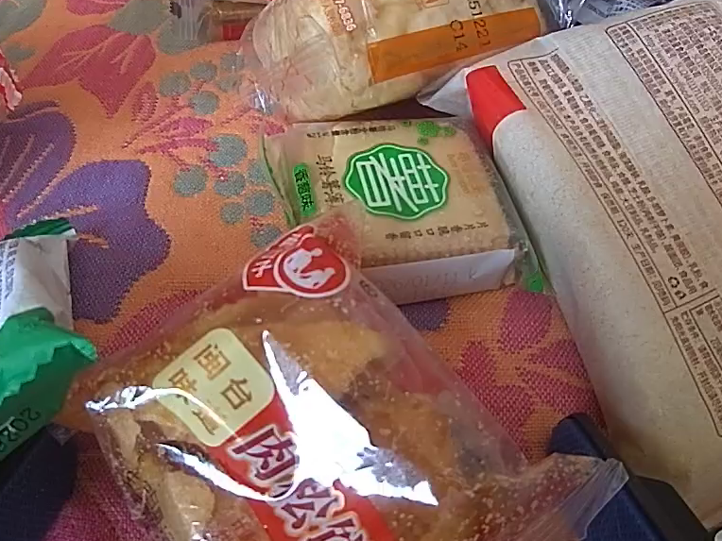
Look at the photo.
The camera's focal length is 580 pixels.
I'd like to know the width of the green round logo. Approx. 2.4 centimeters
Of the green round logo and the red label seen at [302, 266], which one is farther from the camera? The green round logo
